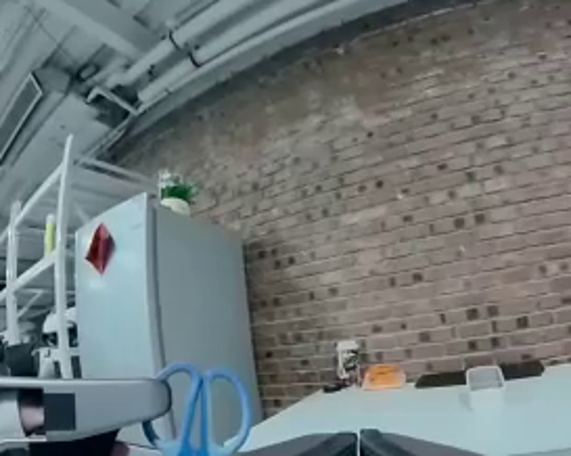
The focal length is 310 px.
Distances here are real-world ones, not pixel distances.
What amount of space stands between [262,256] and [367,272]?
524mm

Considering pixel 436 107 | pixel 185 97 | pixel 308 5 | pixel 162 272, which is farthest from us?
pixel 185 97

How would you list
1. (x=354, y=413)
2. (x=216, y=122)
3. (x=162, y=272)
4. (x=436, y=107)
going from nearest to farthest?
1. (x=354, y=413)
2. (x=162, y=272)
3. (x=436, y=107)
4. (x=216, y=122)

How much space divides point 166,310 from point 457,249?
1.054 metres

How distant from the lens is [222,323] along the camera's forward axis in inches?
49.53

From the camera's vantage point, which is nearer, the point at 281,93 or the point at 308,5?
the point at 308,5

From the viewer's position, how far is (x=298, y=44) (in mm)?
1703

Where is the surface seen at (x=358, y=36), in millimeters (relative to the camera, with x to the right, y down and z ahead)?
(332, -991, 1501)

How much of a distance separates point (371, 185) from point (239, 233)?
2.120 ft

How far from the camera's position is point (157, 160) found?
214.8 centimetres

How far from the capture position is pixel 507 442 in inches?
16.19

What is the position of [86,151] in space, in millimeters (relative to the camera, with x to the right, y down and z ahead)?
(-1626, -642, 2501)

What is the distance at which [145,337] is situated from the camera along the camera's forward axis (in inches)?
38.42

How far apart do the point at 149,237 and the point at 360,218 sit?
798mm

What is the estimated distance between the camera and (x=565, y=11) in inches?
37.88

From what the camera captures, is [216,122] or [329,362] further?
[216,122]

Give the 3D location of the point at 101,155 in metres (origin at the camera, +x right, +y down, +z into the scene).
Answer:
(-1.497, -0.602, 2.517)

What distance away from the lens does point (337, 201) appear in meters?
1.358

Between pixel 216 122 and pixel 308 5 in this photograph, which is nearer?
pixel 308 5

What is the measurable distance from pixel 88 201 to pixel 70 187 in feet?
0.396

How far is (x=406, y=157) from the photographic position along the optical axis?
123.1 centimetres

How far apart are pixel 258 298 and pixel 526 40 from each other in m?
1.688

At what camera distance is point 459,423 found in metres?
0.557
